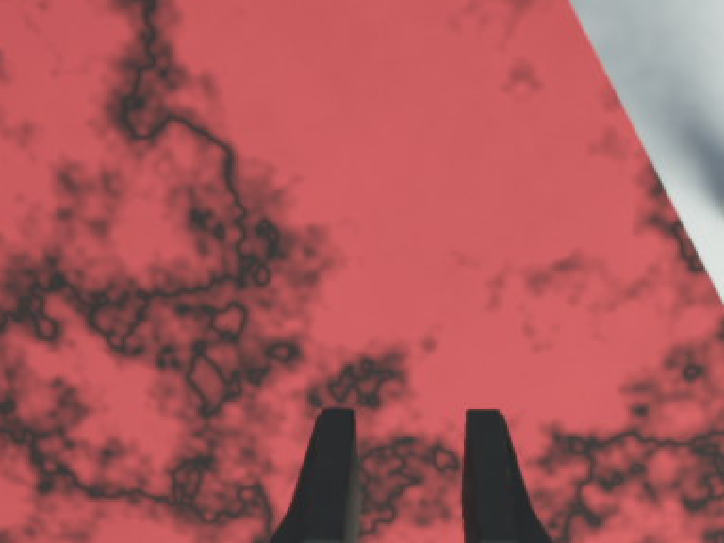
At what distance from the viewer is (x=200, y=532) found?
268 millimetres

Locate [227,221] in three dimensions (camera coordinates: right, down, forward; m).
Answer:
(-0.045, -0.017, 0.241)

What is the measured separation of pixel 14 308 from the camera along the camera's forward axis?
0.26 m

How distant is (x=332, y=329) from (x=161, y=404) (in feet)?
0.23

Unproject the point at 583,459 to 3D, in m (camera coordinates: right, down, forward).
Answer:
(0.078, 0.066, 0.244)

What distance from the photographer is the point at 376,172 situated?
0.760ft

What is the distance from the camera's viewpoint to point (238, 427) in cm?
25.7

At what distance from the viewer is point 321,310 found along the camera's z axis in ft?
0.80

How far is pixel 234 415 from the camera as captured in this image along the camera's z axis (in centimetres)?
25.6

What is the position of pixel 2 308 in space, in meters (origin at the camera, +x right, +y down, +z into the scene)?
(-0.125, 0.013, 0.257)

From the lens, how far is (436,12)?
0.22 metres

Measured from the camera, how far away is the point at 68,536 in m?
0.27

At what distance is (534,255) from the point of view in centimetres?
23.1
